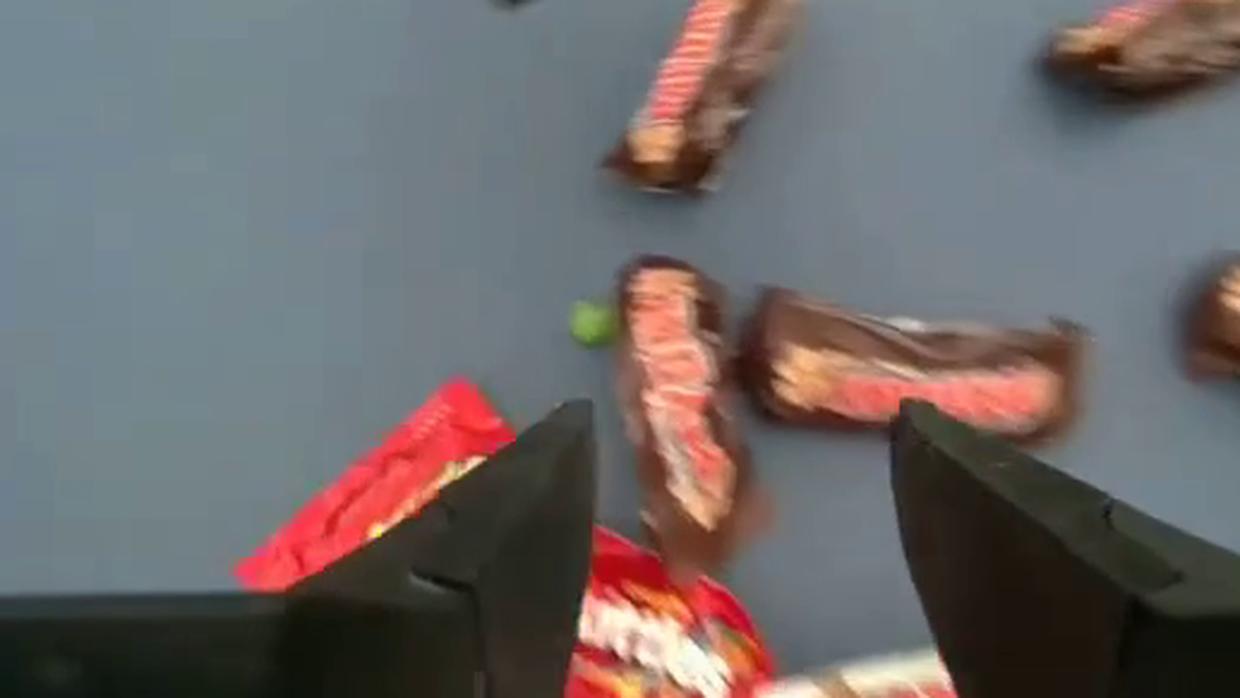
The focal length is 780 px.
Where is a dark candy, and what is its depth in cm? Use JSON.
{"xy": [1193, 32], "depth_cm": 25.5}
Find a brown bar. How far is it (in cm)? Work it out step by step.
Location: (838, 360)
Opposite edges: (745, 351), (1079, 389)
Size in pixels = √((1079 - 745)² + (389 - 351)²) = 336 px
Actual size ≈ 9.3 cm
Distance = focal length × actual size / size in pixels = 780 × 9.3 / 336 = 21.6 cm
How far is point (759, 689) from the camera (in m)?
0.199
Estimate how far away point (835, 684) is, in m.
0.185
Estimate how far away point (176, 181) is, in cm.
27.5
